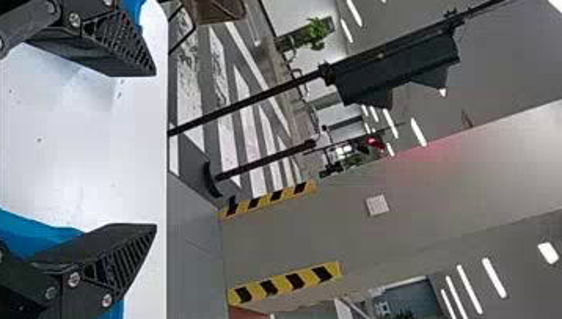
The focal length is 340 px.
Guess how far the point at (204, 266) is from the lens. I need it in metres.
2.221 m.
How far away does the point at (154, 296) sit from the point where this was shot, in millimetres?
501 mm.
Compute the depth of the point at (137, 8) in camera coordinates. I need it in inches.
23.8 in.
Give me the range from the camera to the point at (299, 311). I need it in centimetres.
397.6 cm.
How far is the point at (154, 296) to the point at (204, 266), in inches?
71.4 in.
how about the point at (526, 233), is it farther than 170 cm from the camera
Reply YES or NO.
YES.
